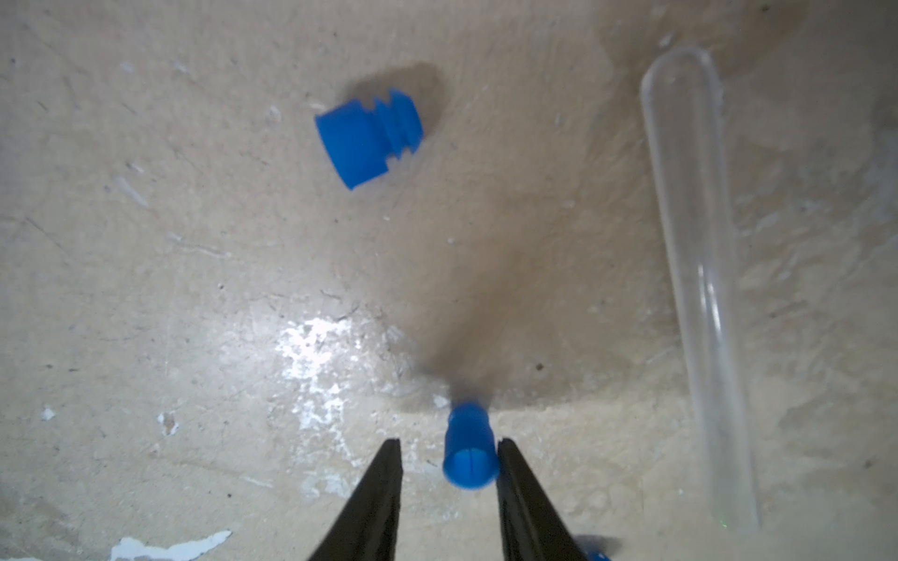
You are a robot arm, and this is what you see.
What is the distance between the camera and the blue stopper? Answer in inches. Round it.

4 inches

